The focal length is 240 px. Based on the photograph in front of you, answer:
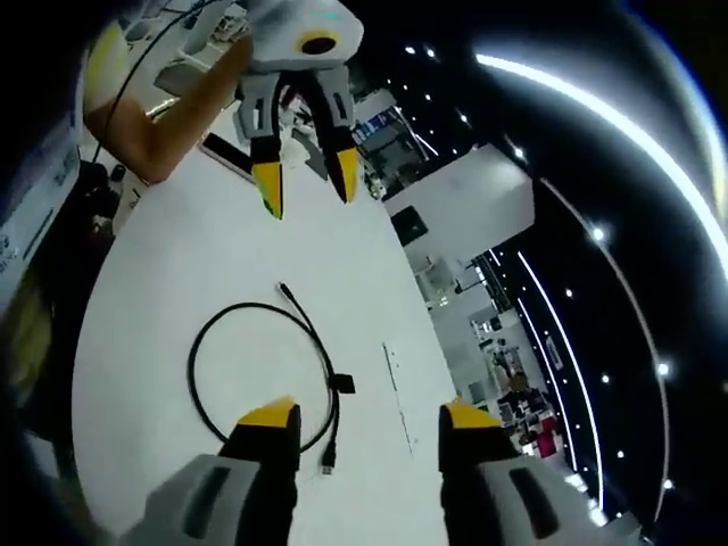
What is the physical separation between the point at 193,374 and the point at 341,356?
0.895 ft

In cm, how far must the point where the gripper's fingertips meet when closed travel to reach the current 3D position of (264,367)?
20.5

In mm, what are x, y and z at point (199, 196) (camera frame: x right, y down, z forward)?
(-260, -145, 287)

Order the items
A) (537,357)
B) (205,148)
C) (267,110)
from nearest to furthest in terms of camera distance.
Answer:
(267,110)
(205,148)
(537,357)

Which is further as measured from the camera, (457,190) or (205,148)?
(457,190)

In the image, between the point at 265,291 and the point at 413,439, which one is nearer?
the point at 265,291

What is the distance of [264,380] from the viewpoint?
0.859 ft

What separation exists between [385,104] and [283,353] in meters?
6.442

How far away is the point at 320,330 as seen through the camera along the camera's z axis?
0.407m

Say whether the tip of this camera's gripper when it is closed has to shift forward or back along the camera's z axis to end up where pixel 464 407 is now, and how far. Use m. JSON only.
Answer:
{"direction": "back", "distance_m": 0.034}

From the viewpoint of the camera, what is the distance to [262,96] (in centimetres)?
12.9

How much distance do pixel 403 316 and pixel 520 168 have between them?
315.9cm

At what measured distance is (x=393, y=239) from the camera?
4.350 ft

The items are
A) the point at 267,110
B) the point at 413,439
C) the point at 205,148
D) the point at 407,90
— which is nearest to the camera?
the point at 267,110

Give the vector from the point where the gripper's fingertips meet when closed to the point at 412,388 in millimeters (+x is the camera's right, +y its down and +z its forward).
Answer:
(113, 214, 475)

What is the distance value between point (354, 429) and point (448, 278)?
2468mm

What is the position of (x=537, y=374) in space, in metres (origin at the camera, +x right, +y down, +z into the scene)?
(4.409, 2.214, 4.741)

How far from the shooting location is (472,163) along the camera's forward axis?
9.490ft

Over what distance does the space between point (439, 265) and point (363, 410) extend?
250.6 cm

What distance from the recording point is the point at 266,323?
0.312 metres

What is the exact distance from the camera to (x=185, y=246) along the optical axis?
0.787 feet

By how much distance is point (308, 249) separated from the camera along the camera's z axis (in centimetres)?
50.1

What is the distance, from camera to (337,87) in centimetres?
15.5

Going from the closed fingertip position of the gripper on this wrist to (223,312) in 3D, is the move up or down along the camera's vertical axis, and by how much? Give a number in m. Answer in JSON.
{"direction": "up", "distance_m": 0.027}

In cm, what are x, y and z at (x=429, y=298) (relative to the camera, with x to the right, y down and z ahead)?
(71.9, 11.0, 267.8)

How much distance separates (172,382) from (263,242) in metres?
0.280

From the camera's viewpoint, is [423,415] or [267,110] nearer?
[267,110]
